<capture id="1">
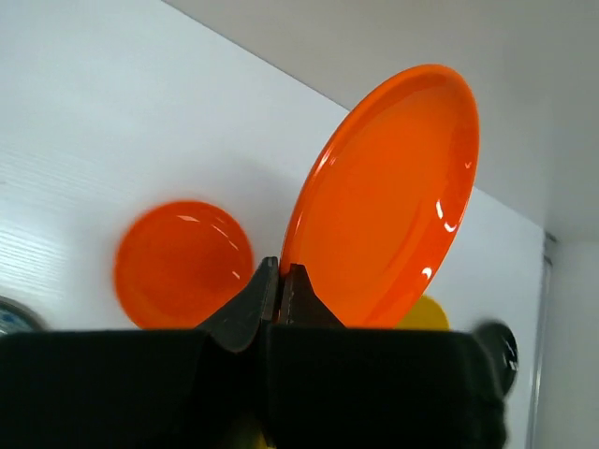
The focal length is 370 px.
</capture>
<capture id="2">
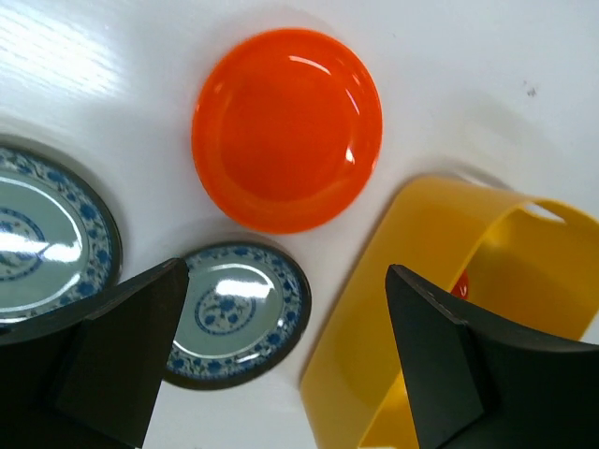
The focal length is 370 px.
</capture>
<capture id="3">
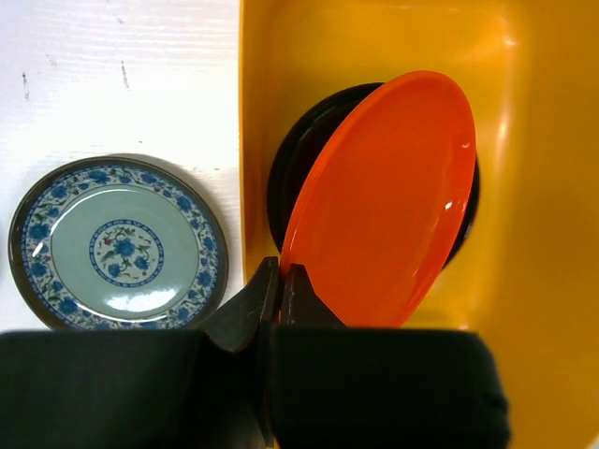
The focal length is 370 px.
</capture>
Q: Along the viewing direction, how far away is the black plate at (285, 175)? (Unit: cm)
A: 22.8 centimeters.
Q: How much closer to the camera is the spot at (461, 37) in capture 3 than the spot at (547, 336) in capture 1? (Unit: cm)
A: 57.6 centimeters.
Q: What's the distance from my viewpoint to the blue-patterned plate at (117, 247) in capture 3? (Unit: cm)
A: 27.1 centimeters.
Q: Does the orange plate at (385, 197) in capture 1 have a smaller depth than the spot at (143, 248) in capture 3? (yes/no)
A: Yes.
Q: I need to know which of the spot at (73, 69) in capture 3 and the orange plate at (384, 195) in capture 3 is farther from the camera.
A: The spot at (73, 69) in capture 3.
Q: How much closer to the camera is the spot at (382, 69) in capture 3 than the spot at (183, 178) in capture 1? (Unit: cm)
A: 16.0 centimeters.
